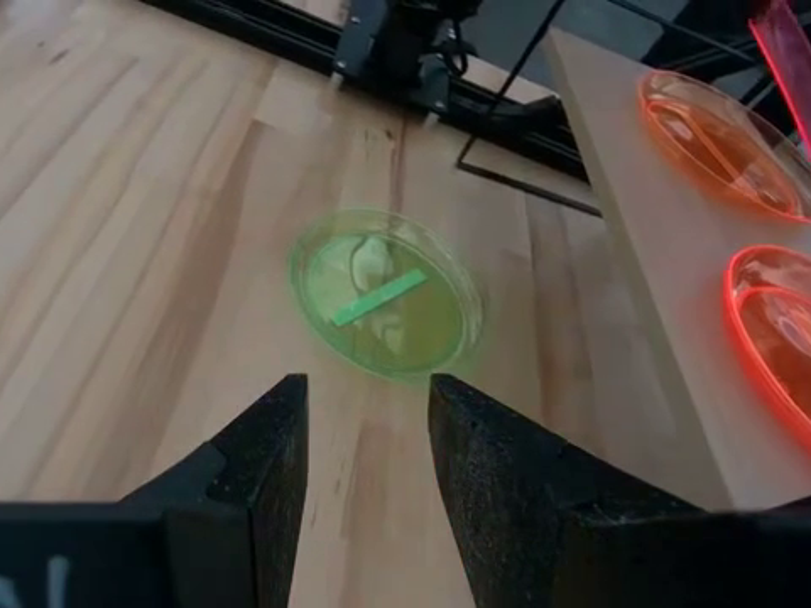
Which way the orange plate at (723, 144) moves to reach the green plate at (386, 294), left or right in the image: left.
Considering only the image's vertical axis, the way the green plate at (386, 294) lies from the orange plate at (723, 144) is down.
